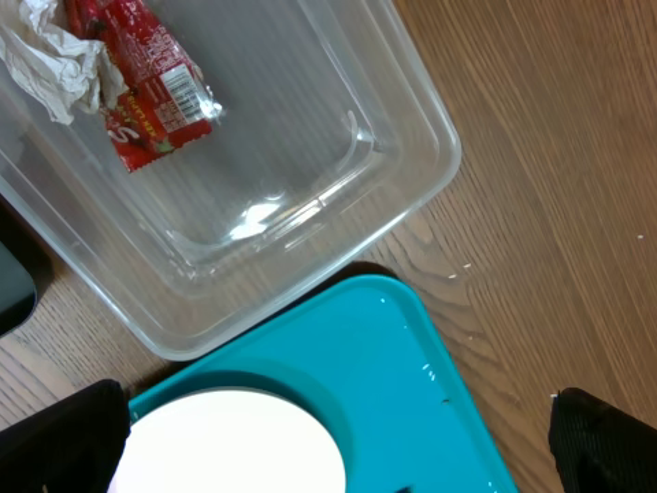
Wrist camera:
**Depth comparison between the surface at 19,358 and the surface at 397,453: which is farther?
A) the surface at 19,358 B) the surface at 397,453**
B

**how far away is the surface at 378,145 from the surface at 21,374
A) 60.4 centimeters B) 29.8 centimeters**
B

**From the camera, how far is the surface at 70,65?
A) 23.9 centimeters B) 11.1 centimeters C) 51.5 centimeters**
A

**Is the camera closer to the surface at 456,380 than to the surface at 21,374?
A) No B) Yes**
A

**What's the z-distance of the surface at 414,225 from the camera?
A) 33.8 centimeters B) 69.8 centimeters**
A

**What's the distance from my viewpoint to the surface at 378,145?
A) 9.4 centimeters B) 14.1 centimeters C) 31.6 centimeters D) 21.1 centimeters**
C

